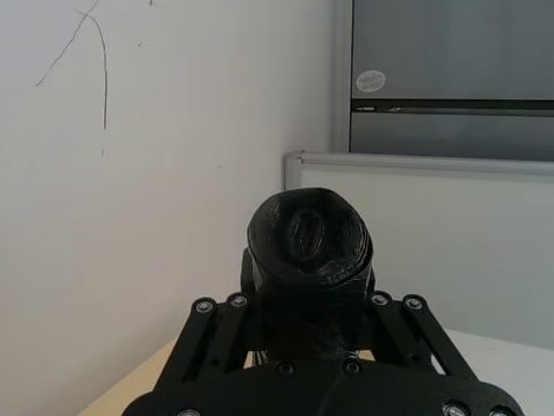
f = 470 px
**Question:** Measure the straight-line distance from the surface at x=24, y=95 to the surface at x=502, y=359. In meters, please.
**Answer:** 0.652 meters

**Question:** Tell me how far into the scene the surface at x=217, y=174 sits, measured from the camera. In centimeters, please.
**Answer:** 68.4 centimeters

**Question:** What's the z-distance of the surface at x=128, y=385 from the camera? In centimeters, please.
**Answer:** 46.7 centimeters

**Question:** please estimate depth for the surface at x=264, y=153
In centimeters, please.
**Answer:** 81.7 centimeters

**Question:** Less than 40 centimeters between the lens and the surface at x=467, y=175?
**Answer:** no

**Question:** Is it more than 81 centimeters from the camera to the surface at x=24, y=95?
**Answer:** no

